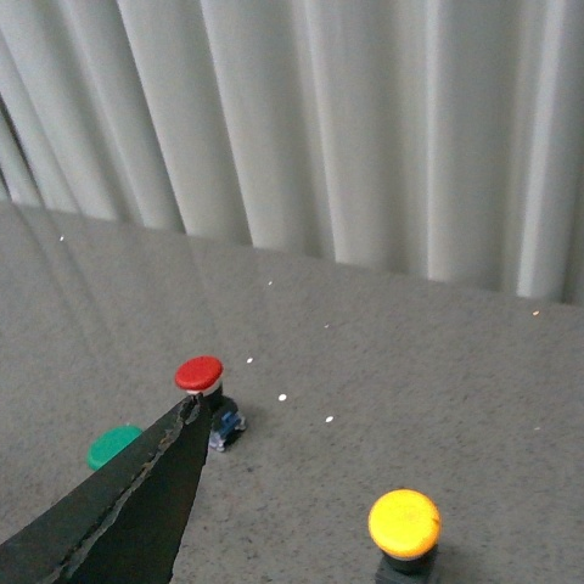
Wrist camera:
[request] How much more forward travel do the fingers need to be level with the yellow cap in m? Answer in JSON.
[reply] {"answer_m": 0.090}
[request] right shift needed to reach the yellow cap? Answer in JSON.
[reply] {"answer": true}
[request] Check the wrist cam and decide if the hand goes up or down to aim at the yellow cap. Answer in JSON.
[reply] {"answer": "down"}
